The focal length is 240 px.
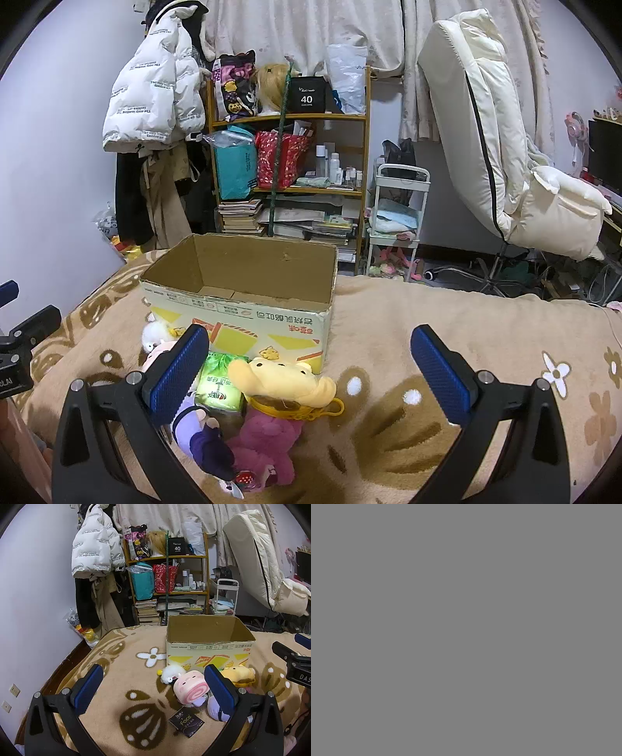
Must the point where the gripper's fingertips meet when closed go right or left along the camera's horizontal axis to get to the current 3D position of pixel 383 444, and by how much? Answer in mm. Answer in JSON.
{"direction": "right", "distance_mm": 78}

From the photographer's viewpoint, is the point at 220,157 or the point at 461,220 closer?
the point at 220,157

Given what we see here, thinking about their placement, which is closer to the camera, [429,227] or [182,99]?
[182,99]

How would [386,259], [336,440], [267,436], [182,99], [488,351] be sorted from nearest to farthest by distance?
[267,436] → [336,440] → [488,351] → [182,99] → [386,259]

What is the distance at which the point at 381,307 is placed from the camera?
388 mm

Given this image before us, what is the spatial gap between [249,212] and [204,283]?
27.51 inches

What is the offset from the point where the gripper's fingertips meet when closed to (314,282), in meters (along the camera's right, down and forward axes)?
(0.006, 0.003, 0.247)

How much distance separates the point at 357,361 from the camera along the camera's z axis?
0.30 m

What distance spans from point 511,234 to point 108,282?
115.0 cm

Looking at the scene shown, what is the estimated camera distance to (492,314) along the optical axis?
34.8 cm

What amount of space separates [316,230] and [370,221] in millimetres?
277

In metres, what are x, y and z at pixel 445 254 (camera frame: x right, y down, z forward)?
(0.807, -0.020, 1.275)

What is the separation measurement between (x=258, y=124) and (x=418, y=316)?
3.174 feet

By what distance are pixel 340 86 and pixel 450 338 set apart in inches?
36.91

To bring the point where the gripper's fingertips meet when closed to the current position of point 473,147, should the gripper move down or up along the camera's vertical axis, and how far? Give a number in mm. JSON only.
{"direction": "up", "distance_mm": 356}

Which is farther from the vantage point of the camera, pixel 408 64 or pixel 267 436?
pixel 408 64

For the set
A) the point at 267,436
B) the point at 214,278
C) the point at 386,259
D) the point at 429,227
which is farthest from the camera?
the point at 429,227

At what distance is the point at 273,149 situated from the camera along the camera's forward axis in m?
0.92

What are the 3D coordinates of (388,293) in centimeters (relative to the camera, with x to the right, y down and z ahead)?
(14.5, 6.6, 41.9)

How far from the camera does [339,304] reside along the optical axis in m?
0.40

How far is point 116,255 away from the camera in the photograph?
1026 mm

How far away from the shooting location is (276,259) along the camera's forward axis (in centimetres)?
36.9

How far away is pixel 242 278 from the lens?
1.299 ft

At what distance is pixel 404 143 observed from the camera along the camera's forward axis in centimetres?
71.9

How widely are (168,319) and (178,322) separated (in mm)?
18

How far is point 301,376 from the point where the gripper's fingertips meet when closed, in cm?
13.6

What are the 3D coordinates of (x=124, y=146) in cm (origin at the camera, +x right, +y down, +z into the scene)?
(-68.1, -40.7, 60.8)
